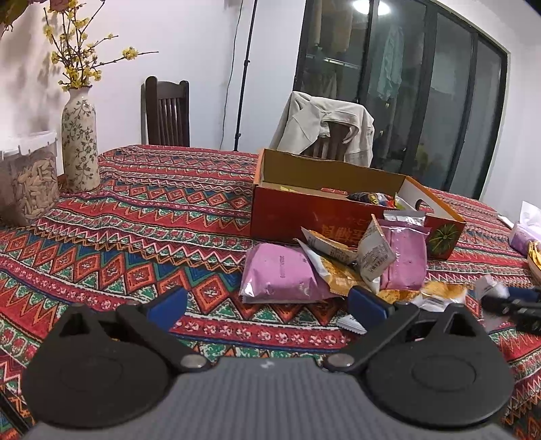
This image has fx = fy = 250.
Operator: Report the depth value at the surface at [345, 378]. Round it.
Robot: 5 cm.
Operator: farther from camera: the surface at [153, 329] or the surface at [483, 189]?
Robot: The surface at [483, 189].
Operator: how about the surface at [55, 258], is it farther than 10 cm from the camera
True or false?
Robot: True.
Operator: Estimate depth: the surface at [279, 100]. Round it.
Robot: 175 cm.
